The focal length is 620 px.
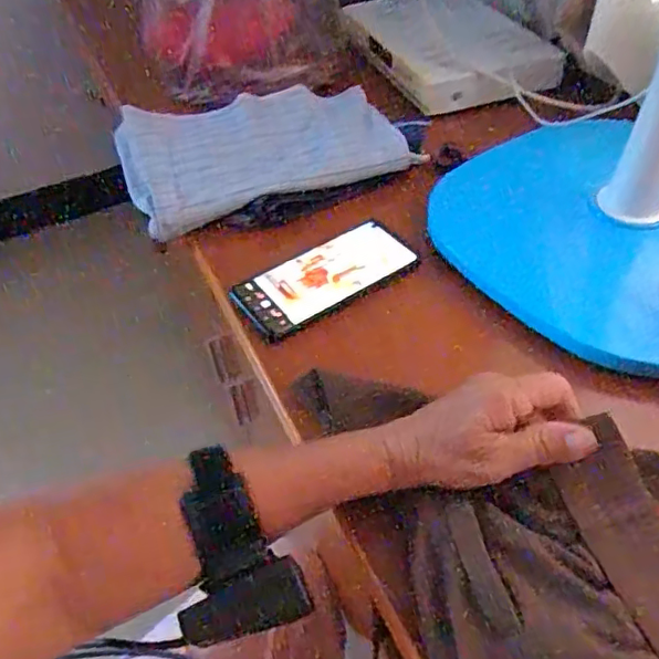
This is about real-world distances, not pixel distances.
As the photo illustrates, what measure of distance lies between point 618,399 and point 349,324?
218 millimetres

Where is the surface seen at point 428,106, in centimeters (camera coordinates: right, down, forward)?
(11.4, -25.7, 71.1)

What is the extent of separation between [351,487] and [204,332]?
0.942 ft

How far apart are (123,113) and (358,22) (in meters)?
0.351

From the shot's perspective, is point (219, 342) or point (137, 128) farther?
point (137, 128)

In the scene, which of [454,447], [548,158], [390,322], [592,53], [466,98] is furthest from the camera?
[466,98]

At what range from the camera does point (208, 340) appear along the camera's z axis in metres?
0.603

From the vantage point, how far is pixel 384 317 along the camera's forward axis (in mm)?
517

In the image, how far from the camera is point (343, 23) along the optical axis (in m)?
0.824

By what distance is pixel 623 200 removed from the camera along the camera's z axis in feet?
1.694

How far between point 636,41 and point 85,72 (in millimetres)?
556

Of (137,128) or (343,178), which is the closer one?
(343,178)

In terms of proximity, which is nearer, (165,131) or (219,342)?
(219,342)

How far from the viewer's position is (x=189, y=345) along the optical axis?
0.594 metres

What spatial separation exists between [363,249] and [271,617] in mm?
317

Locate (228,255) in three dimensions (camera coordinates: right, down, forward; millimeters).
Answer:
(-97, -71, 594)

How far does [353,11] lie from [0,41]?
455mm

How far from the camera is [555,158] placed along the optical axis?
580mm

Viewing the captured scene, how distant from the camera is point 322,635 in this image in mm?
560

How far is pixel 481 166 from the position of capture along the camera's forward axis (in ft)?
1.927

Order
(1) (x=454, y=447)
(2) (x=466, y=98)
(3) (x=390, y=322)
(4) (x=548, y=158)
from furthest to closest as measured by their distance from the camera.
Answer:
(2) (x=466, y=98) > (4) (x=548, y=158) > (3) (x=390, y=322) > (1) (x=454, y=447)

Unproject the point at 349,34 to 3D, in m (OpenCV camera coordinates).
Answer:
(0.028, -0.401, 0.840)

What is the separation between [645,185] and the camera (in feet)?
1.651
